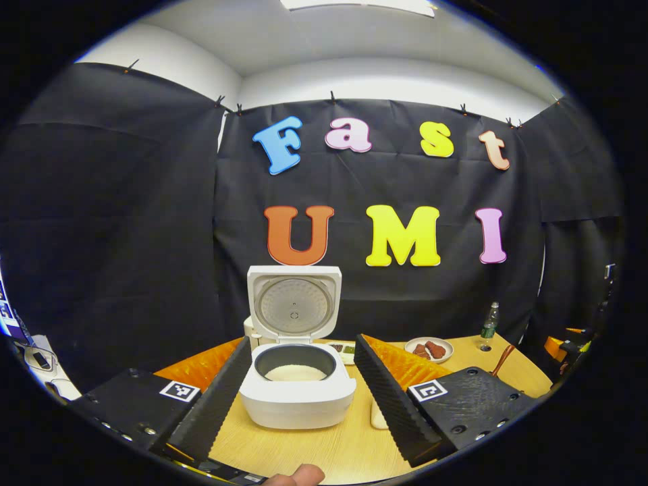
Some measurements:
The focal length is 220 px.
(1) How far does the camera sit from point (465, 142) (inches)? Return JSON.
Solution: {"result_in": 31.3}
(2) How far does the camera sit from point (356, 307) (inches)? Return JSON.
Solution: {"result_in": 33.0}
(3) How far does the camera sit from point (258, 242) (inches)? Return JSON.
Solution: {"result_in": 35.6}
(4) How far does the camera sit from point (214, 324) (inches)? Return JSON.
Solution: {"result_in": 33.1}
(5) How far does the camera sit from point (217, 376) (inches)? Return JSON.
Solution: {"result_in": 3.1}
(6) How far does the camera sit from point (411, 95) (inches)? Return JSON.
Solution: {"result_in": 34.1}
